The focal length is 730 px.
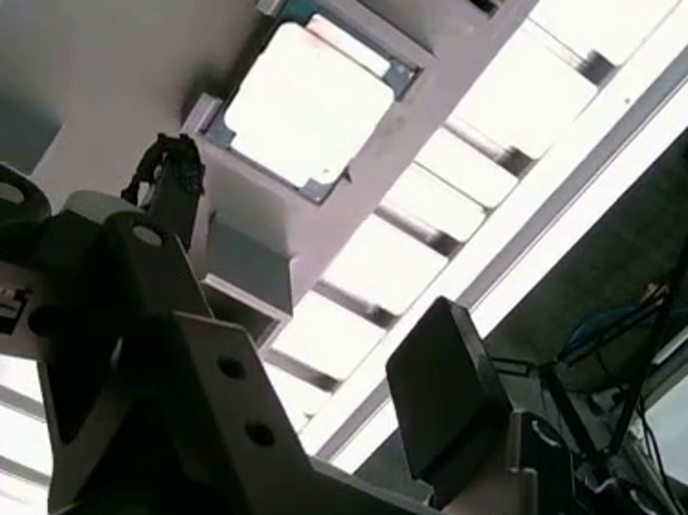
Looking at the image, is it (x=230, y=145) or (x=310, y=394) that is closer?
(x=230, y=145)

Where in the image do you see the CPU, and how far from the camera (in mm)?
(310, 105), 231 mm

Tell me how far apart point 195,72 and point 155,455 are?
17.5 cm

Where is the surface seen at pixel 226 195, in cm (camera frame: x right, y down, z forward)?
(-4.2, -2.2, 25.9)

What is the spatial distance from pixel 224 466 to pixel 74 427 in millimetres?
38

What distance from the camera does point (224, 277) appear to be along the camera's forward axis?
23.3 cm

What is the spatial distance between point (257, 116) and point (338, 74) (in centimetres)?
2.8

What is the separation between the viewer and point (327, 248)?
275 mm

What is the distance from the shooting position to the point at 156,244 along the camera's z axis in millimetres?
112

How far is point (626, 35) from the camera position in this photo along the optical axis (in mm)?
255

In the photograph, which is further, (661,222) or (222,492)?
(661,222)

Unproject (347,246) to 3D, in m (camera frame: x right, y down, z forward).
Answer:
(0.001, -0.004, 0.283)

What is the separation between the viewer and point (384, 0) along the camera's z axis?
0.761ft

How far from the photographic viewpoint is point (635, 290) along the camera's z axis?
1.365 metres

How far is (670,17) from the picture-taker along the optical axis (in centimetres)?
25.4

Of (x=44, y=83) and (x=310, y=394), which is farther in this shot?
(x=310, y=394)

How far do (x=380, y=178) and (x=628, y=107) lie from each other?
0.089 meters

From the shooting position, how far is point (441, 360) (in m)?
0.145
